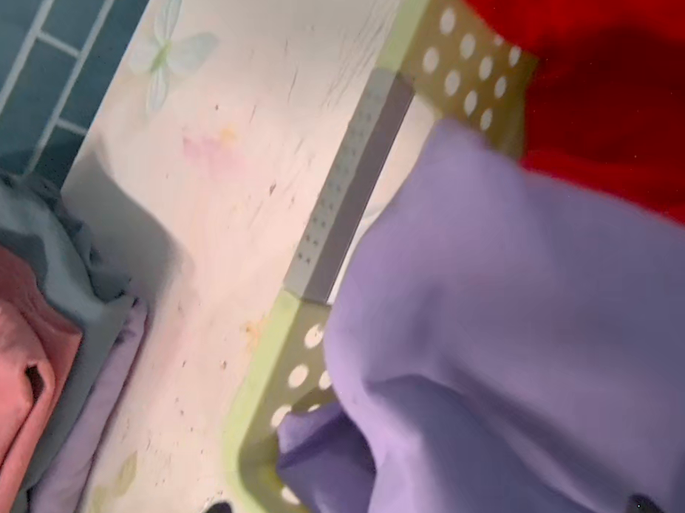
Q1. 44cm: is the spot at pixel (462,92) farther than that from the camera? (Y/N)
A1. N

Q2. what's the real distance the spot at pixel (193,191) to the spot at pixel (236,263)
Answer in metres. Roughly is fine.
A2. Close to 0.07m.

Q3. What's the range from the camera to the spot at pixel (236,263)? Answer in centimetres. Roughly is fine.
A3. 33cm, roughly.

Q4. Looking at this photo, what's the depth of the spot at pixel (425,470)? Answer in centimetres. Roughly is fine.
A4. Approximately 11cm.

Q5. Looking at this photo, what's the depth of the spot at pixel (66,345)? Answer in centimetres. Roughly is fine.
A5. The camera is 32cm from the spot at pixel (66,345).

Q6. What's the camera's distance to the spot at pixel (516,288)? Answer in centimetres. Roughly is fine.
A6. Looks like 11cm.

